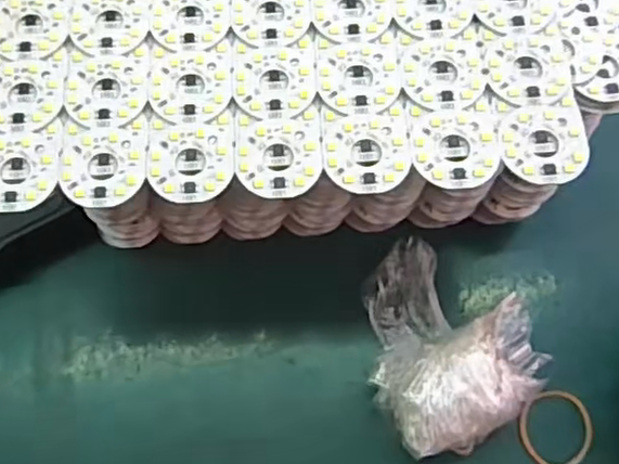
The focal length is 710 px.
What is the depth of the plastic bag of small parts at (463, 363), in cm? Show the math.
Opposite edges: (420, 237), (420, 459)
Physical size ≈ 10.0 cm
Apparent size = 459 - 237 = 222 px
Distance = focal length · physical size / apparent size = 710 · 10.0 / 222 = 32.0 cm
